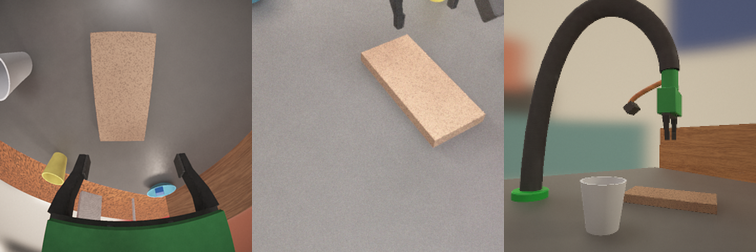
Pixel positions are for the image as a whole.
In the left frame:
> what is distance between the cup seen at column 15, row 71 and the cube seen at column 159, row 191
Around 55.6 cm.
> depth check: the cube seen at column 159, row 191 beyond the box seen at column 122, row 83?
Yes.
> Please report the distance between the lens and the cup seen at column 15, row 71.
Around 13.7 cm.
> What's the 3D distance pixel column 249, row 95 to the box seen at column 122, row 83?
Around 35.4 cm.
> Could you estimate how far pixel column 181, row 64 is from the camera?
Around 20.8 cm.
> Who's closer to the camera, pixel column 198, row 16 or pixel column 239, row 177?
Pixel column 198, row 16.
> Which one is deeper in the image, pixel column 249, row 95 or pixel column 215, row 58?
Pixel column 249, row 95.
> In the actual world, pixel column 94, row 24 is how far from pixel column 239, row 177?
Around 62.8 cm.
